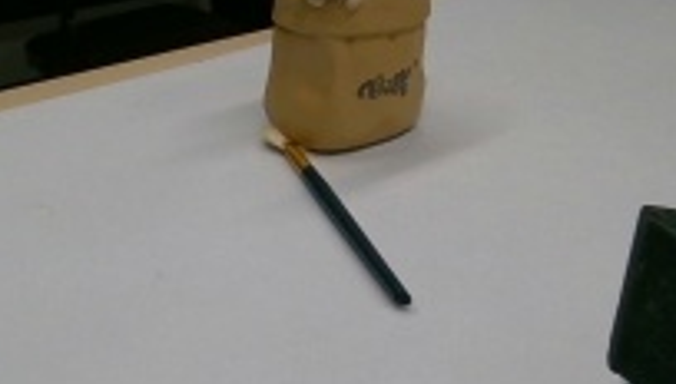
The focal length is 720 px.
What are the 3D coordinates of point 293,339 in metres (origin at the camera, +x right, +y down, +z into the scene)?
(-0.015, 0.049, 0.240)

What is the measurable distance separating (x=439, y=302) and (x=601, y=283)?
0.061m

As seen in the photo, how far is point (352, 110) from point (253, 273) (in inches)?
4.70

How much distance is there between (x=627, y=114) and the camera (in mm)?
427

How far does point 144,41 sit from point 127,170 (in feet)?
3.383

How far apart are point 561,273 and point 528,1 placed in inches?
16.96

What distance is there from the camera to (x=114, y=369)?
0.221 metres

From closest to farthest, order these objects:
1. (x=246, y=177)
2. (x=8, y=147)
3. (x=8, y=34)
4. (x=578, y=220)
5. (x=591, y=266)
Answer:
(x=591, y=266) < (x=578, y=220) < (x=246, y=177) < (x=8, y=147) < (x=8, y=34)

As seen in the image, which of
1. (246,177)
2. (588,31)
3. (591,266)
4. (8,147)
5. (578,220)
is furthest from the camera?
(588,31)

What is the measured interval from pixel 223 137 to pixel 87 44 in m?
1.019

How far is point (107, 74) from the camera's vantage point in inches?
21.88

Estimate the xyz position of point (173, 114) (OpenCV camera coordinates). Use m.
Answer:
(-0.098, -0.047, 0.423)

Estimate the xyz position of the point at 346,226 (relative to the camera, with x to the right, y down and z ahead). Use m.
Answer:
(0.002, 0.014, 0.300)

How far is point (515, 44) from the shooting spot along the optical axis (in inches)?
21.35

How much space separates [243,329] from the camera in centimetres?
24.4

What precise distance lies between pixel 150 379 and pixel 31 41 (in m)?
1.303

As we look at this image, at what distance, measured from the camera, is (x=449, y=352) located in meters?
0.239

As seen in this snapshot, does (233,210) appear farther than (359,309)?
Yes

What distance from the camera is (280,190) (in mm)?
337

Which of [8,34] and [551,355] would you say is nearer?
[551,355]

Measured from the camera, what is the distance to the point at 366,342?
24.1cm

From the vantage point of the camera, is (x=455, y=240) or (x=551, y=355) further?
(x=455, y=240)

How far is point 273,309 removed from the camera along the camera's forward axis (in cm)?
25.5
